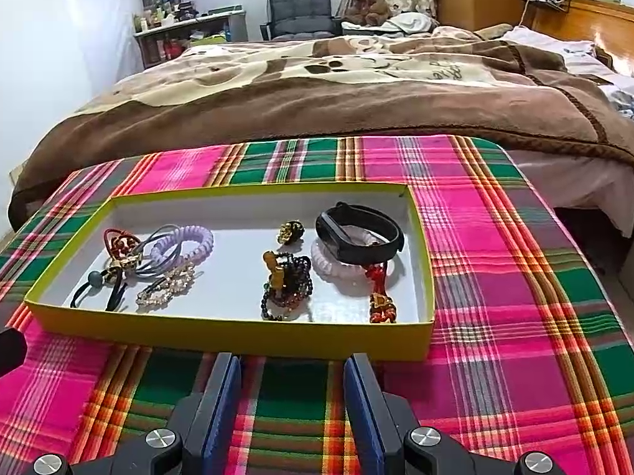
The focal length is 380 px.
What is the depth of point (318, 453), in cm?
17.1
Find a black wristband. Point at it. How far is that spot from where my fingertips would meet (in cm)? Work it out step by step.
Where the fingertips would meet: at (291, 374), depth ≈ 12.9 cm
Black wristband: at (331, 224), depth ≈ 26.5 cm
Forward = object depth - fingertip depth = 26.5 - 12.9 = 13.6 cm
Right of the fingertips ≈ 2.9 cm
Down from the fingertips ≈ -6.8 cm
Distance = √(forward² + right² + down²) = √(13.6² + 2.9² + (-6.8)²) = 15.5 cm
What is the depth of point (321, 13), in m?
2.299
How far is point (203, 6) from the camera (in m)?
2.413
